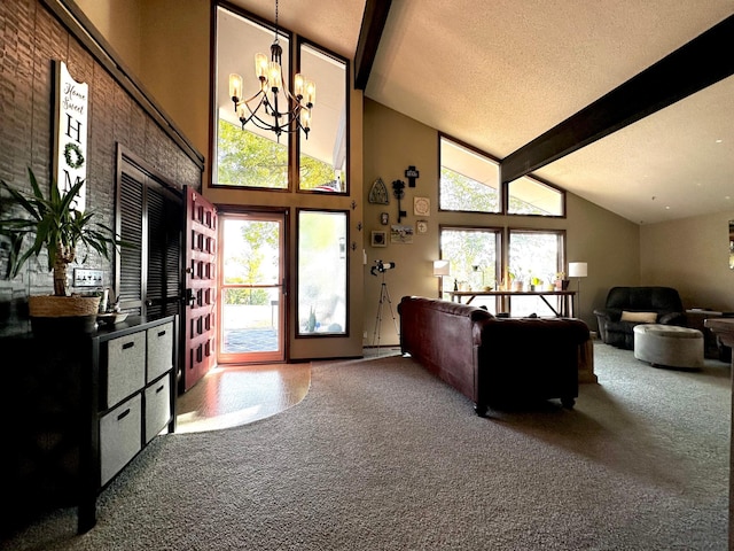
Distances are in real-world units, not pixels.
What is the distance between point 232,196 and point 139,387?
296cm

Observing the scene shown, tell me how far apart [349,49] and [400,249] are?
113 inches

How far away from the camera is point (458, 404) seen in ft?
9.18

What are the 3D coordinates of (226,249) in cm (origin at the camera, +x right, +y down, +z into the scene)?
(-180, -33, 429)

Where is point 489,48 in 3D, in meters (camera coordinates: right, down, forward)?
(1.28, -2.38, 3.52)

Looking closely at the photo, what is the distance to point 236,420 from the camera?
254 cm

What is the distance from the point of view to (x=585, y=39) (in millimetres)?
3078

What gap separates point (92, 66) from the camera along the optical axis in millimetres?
1932

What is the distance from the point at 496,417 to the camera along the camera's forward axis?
2.55 meters

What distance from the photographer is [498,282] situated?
5723 millimetres

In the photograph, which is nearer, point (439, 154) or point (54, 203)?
point (54, 203)

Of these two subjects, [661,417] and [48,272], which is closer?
[48,272]

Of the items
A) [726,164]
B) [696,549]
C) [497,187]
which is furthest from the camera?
[497,187]

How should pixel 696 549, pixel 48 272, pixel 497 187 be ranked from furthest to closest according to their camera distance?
1. pixel 497 187
2. pixel 48 272
3. pixel 696 549

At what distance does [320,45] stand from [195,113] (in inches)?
76.7

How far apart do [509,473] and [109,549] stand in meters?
1.83

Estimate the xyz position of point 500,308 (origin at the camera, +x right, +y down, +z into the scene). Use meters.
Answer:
(2.29, 0.56, 5.73)

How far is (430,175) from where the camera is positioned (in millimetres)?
5453

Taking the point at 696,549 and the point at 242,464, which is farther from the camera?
the point at 242,464

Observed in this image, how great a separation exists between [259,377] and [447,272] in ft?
9.79

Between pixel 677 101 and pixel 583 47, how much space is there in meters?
1.03

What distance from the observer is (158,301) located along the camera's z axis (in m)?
2.99

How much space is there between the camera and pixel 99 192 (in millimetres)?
2035
